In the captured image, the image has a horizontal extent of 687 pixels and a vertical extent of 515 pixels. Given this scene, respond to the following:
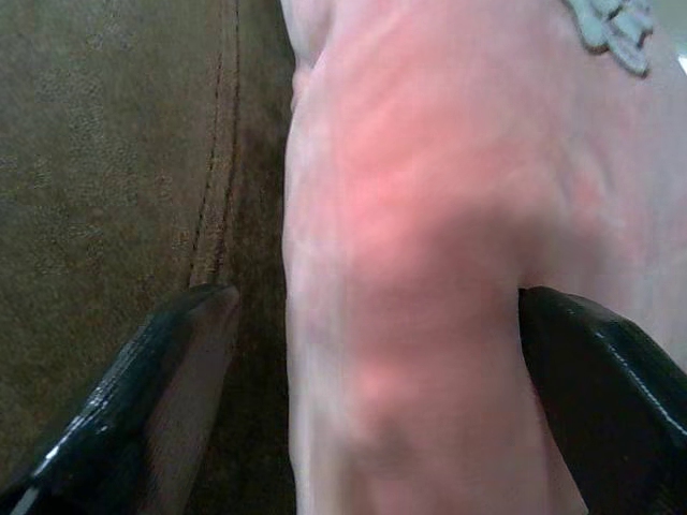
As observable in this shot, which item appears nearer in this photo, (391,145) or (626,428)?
(626,428)

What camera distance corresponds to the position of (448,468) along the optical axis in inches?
3.43

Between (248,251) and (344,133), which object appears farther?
(248,251)

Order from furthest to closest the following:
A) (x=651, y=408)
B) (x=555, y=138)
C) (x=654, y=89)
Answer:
(x=654, y=89), (x=555, y=138), (x=651, y=408)

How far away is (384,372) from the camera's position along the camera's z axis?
0.089 meters

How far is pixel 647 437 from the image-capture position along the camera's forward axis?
6.2 cm

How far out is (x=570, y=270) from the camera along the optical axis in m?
0.111

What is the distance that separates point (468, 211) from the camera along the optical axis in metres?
0.094

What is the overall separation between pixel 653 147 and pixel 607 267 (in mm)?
58

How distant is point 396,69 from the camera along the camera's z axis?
10.5 centimetres

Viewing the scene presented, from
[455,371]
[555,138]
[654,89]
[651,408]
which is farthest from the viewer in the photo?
[654,89]

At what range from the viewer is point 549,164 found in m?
0.108

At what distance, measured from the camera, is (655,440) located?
6.1 centimetres

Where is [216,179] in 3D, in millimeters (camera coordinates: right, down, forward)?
(-47, -28, 158)

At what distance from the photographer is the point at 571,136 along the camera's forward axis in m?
0.119

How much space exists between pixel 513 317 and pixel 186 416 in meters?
0.069

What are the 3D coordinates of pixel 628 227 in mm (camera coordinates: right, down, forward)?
(85, -9, 132)

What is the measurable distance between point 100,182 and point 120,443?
103mm

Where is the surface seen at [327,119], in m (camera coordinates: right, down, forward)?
(-0.005, -0.035, 0.110)

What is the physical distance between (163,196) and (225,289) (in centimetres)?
6.3

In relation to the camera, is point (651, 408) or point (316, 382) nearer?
point (651, 408)

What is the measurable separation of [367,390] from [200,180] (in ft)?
0.333

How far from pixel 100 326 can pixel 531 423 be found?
11.0cm
